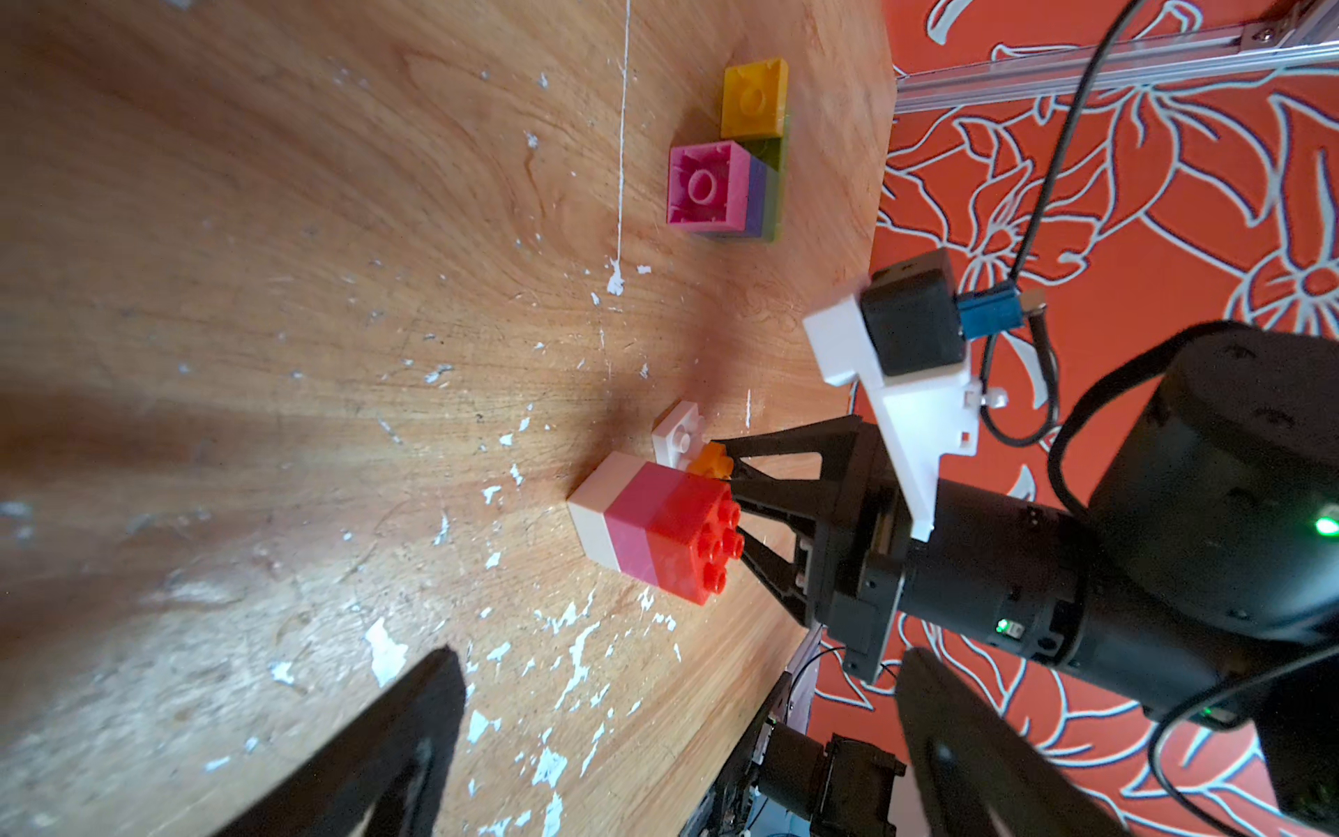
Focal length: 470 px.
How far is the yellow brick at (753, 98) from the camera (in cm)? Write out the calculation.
Actual span ≈ 3.3 cm
Endpoints: (723, 97), (785, 100)
Span in the image = √((785 − 723)² + (100 − 97)²) = 62 px
Distance from the camera = focal length × actual span / span in the image = 470 × 3.3 / 62 = 25.0 cm
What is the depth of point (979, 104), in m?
0.660
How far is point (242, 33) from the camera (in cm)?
8.9
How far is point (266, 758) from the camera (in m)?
0.109
